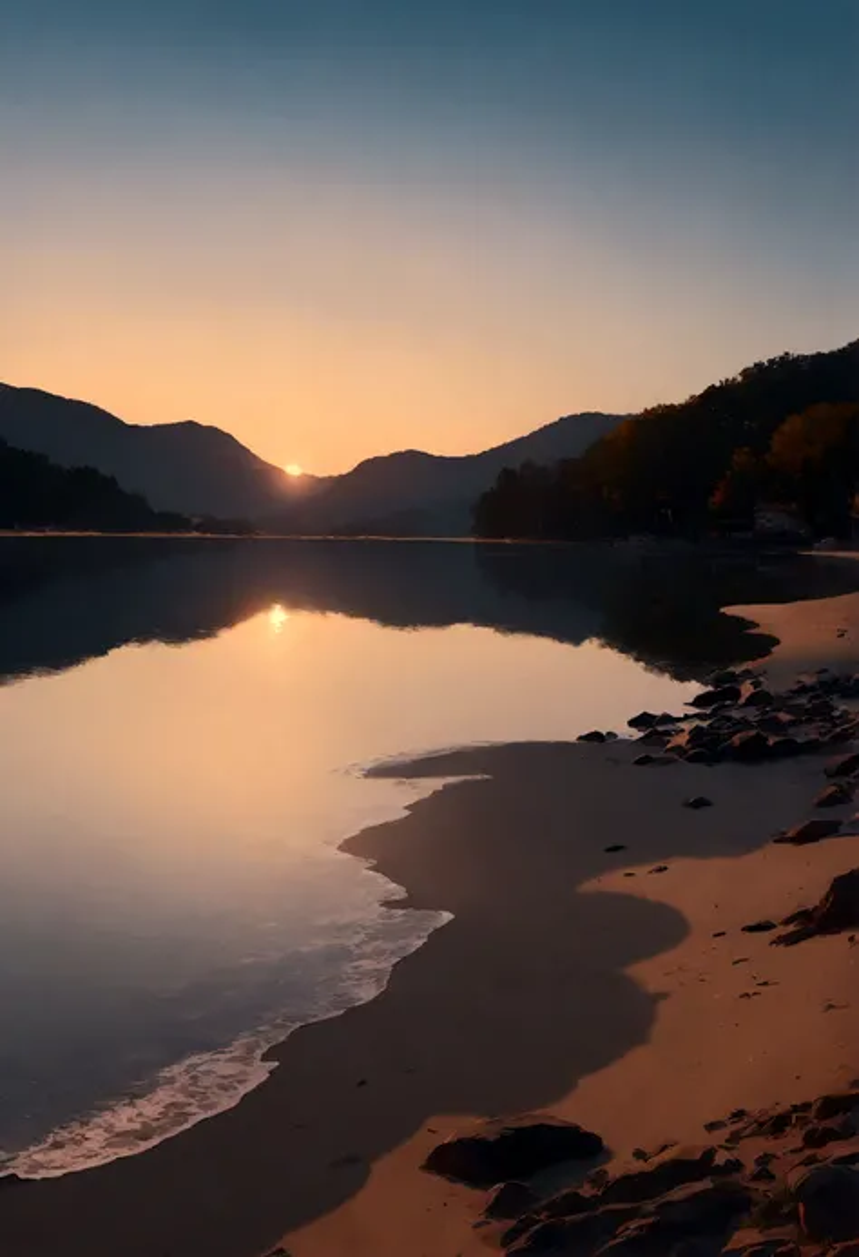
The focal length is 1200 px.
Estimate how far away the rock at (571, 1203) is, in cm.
684.8
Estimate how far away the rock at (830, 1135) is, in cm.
686.3
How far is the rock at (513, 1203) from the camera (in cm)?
709.4
